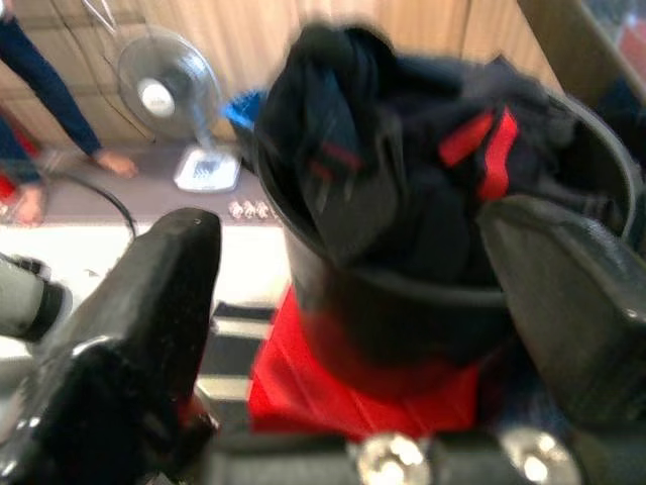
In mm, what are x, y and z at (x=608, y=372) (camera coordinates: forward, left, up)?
(64, -45, -21)

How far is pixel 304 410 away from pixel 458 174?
1.090ft

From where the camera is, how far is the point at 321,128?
255 millimetres

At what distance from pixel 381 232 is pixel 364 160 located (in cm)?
4.6

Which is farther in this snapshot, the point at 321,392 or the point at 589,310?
the point at 321,392

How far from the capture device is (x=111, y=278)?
0.214 feet

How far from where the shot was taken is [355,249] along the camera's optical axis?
0.816 ft

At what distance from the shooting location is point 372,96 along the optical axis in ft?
0.888

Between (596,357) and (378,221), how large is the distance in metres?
0.177

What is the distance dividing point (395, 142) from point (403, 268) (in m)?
0.075

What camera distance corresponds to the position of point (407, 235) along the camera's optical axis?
0.802ft

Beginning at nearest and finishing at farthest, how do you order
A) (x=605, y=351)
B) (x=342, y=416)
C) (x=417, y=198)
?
(x=605, y=351), (x=417, y=198), (x=342, y=416)

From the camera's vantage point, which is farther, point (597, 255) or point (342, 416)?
point (342, 416)

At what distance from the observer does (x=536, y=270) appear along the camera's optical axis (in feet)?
0.268

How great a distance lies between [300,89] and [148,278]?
0.216 meters

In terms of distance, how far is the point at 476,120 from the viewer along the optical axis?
26.8 centimetres

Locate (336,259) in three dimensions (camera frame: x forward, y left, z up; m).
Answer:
(0.256, -0.009, -0.013)

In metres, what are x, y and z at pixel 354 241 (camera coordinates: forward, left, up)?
(0.249, -0.019, -0.003)

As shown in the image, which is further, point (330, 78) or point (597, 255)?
point (330, 78)

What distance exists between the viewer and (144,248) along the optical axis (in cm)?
7.1

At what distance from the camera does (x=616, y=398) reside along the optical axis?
0.212 feet

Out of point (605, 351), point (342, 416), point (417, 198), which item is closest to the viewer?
point (605, 351)

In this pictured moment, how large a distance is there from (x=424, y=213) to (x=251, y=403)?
0.353 meters
